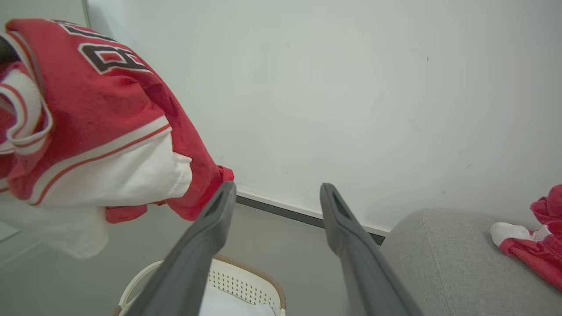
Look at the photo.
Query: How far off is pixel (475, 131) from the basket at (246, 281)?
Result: 67.4 cm
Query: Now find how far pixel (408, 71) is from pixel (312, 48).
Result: Straight line: 25.1 cm.
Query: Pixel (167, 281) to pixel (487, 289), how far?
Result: Straight line: 35.7 cm.
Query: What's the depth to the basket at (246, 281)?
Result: Looks like 50.0 cm.
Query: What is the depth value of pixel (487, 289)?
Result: Around 24.6 cm.
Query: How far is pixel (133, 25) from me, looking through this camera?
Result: Approximately 74.4 cm.
